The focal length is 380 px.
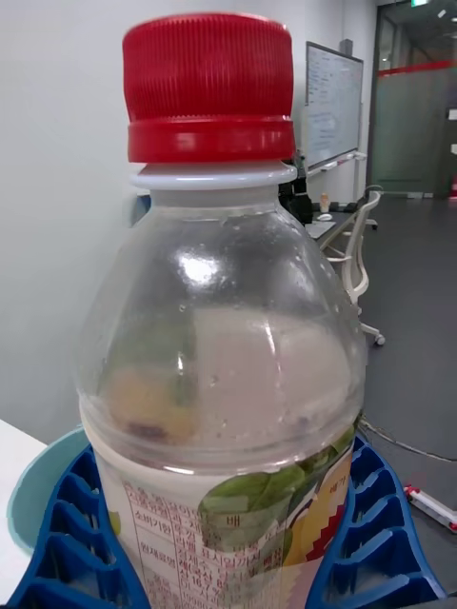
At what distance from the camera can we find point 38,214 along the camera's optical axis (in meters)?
1.469

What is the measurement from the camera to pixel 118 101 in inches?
67.06

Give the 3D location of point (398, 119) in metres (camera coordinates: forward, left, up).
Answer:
(5.691, -2.672, 2.901)

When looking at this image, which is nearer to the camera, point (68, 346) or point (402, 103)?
point (68, 346)

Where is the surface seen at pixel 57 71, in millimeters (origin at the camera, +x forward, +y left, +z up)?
(1439, 655, 921)

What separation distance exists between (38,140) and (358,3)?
16.046 feet

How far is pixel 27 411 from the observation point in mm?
1576

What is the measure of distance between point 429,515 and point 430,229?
3944mm

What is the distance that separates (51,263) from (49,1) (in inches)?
38.41

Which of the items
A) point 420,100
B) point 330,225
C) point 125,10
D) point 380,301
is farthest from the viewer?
point 420,100

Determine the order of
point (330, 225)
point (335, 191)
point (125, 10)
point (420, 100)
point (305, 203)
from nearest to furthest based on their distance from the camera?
point (305, 203), point (125, 10), point (330, 225), point (335, 191), point (420, 100)

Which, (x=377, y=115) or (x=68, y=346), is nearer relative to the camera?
(x=68, y=346)

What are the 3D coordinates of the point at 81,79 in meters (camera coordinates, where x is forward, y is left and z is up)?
(1.530, 0.597, 0.947)

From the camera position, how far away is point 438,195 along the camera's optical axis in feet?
19.195

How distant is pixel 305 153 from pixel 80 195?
2.024 m

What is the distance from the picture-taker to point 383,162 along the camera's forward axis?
603.3cm

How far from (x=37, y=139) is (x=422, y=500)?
1.980m

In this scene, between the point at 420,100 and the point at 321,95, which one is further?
the point at 420,100

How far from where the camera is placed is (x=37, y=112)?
1400mm

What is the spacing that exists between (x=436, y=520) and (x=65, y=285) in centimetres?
171.7

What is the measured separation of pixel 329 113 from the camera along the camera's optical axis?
332.7cm

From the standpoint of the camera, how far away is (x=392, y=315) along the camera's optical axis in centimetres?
271.4

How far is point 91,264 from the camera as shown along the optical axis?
68.08 inches
